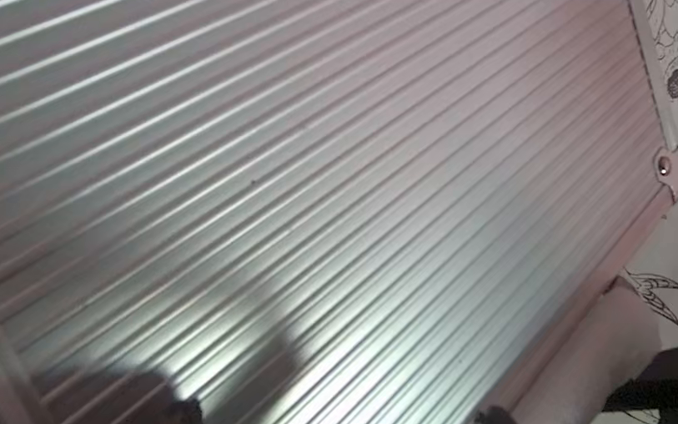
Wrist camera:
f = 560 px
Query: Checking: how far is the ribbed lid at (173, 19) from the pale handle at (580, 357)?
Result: 13.2 centimetres.
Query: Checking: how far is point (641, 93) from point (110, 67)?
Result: 16.4 centimetres.
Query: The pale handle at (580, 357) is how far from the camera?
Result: 15.8 centimetres.
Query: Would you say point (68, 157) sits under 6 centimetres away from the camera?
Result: No.
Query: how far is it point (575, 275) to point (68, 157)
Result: 13.6 centimetres.
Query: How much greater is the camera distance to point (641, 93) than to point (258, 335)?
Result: 6.9 centimetres.
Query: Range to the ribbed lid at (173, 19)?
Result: 9.4 centimetres.
